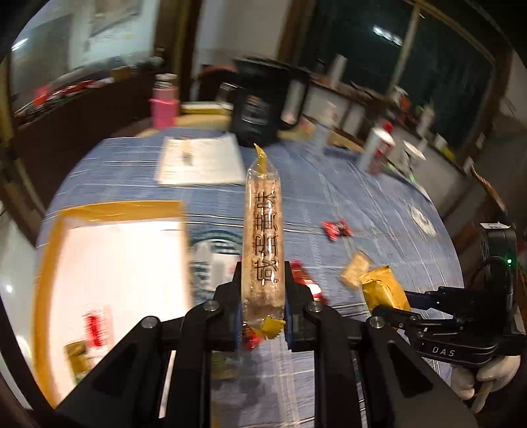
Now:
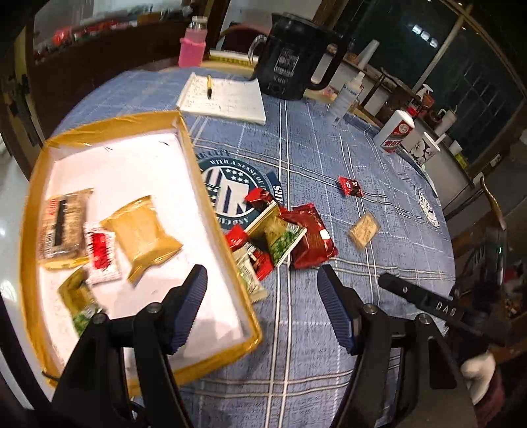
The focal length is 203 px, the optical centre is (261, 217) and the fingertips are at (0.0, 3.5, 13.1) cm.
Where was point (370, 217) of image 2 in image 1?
[360, 255]
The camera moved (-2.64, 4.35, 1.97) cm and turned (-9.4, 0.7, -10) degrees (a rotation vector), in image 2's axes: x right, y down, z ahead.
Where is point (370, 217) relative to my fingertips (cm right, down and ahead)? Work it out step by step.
Same point in image 1: (360, 255)
Lens distortion: too large to triangulate
Estimated depth ≈ 31.6 cm
Right of the camera ≈ 18.8 cm
Down from the camera ≈ 0.1 cm
Offset = (right, down, depth) − fingertips = (18.8, 0.1, 31.6) − (0.0, 3.5, 13.1) = (18.8, -3.4, 18.5) cm
Is that point where the fingertips would close? no
